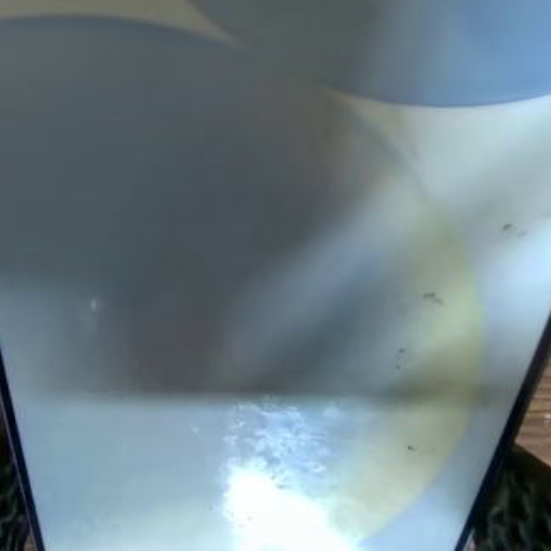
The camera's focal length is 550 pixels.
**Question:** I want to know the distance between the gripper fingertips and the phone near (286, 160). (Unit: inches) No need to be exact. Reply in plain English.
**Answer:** The distance separating the phone near (286, 160) from the fingertips is 2 in.

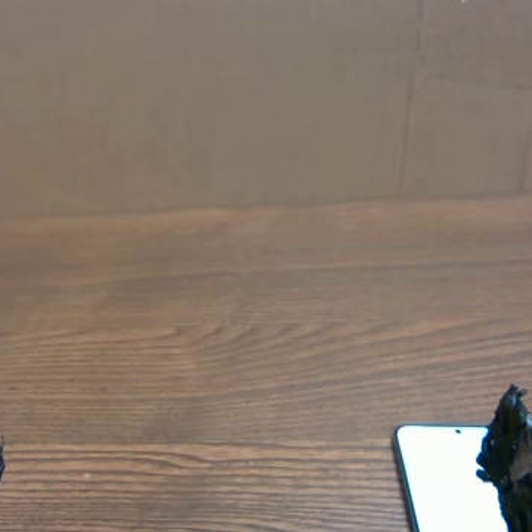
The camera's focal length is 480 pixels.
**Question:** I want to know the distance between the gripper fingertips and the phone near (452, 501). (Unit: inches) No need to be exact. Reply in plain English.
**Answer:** The distance separating the phone near (452, 501) from the fingertips is 9 in.

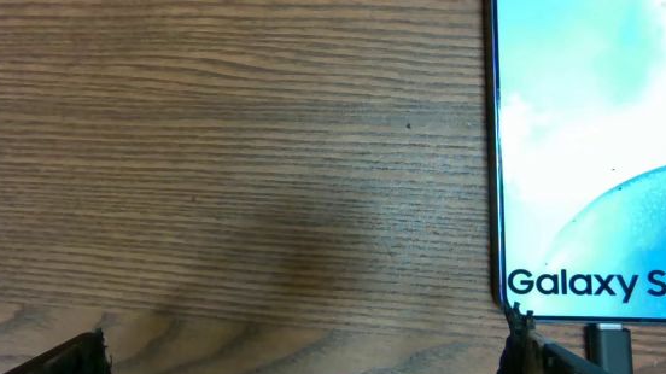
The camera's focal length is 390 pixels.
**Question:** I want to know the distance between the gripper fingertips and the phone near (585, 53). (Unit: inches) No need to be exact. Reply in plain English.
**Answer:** The distance separating the phone near (585, 53) from the fingertips is 6 in.

